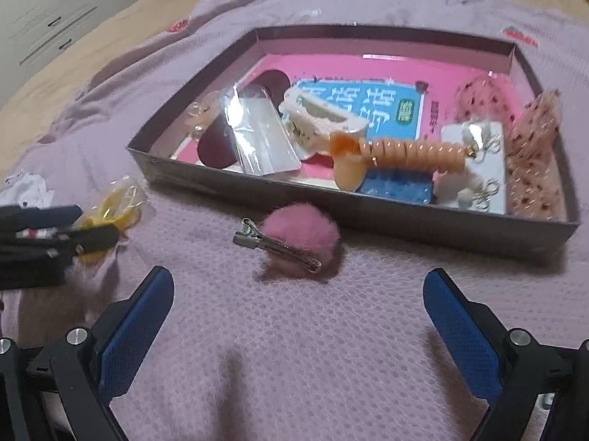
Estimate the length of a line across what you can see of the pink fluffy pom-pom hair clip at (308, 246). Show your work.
Real size ≈ 4.1 cm
Opposite edges: (265, 219), (332, 262)
Apparent size = sqrt((332 - 265)^2 + (262 - 219)^2) = 80 px
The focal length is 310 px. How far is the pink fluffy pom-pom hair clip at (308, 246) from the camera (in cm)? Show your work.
Depth = focal length * real size / apparent size = 310 * 4.1 / 80 = 15.9 cm
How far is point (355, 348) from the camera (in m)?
0.134
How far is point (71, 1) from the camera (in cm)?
151.1
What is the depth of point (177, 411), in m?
0.121
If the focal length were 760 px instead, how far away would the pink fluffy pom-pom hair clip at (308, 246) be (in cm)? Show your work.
Depth = focal length * real size / apparent size = 760 * 4.1 / 80 = 38.9 cm
